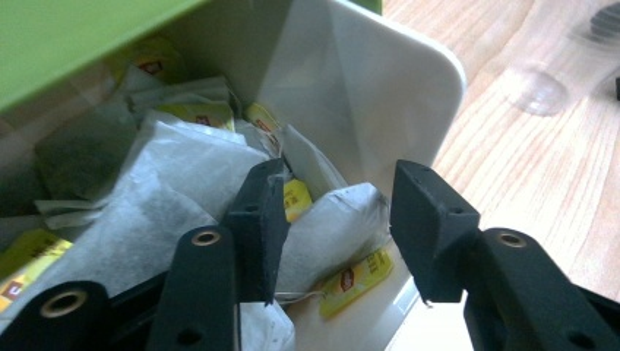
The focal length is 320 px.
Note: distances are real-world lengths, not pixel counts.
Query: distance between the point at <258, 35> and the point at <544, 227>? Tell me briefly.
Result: Around 18.1 centimetres.
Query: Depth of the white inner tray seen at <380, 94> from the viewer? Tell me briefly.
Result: Close to 8.8 centimetres.
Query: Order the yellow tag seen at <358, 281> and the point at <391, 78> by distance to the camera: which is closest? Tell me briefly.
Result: The point at <391, 78>, I think.
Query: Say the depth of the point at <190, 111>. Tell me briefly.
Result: Estimated at 13.8 centimetres.
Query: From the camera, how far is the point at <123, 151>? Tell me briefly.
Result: Looks like 11.7 centimetres.
